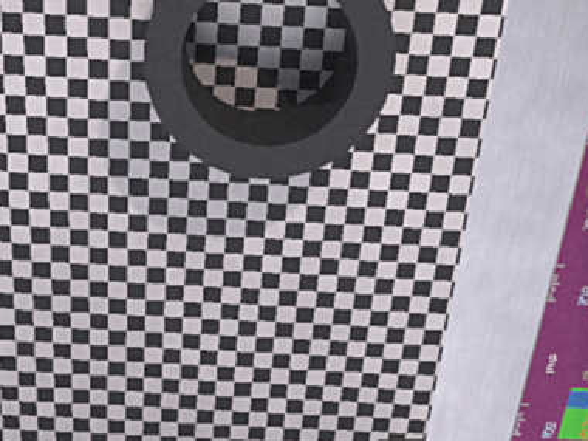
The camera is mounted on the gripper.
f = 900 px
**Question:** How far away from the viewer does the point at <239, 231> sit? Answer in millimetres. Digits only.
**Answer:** 471

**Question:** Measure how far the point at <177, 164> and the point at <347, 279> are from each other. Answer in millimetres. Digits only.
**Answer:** 112

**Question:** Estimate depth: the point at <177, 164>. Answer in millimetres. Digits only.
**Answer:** 452

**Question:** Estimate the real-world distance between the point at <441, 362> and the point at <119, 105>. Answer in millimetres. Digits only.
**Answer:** 231

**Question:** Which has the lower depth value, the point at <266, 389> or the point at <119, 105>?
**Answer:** point at <119, 105>

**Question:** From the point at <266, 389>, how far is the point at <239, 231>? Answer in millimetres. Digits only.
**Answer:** 102

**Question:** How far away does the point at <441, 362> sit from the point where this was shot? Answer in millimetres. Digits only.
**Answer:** 519

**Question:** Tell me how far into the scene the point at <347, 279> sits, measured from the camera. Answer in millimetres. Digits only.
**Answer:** 489

